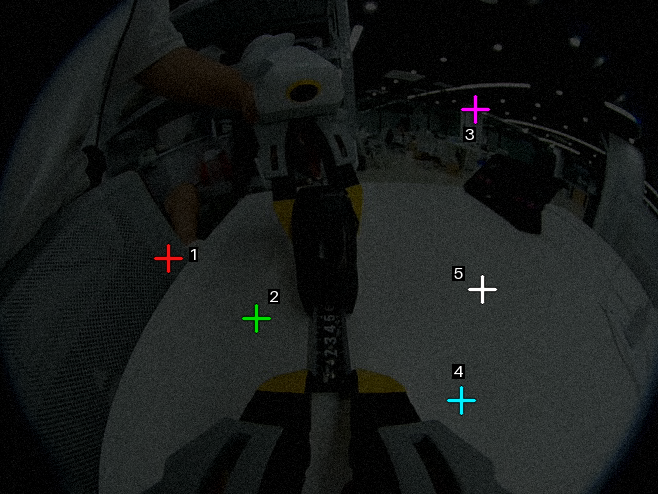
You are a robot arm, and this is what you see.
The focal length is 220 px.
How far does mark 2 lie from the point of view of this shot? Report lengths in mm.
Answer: 172 mm
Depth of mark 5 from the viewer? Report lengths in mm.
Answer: 182 mm
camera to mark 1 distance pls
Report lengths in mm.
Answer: 238 mm
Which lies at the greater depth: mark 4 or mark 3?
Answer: mark 3
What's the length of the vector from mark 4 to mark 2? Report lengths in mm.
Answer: 168 mm
